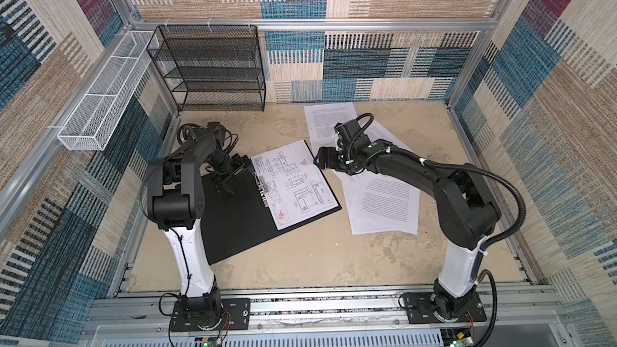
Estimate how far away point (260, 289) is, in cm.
81.5
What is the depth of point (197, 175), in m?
0.573
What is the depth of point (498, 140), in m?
0.982
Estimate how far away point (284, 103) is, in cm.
126.3
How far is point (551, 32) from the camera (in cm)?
76.0
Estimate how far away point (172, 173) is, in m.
0.592
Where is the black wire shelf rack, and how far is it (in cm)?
(205, 68), 113.1 cm
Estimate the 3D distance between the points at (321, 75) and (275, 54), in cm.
20.9
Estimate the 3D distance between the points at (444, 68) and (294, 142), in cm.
66.6
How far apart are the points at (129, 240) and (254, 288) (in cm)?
45.1
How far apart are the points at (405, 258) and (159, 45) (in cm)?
101.4
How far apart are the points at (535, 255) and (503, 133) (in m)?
0.376
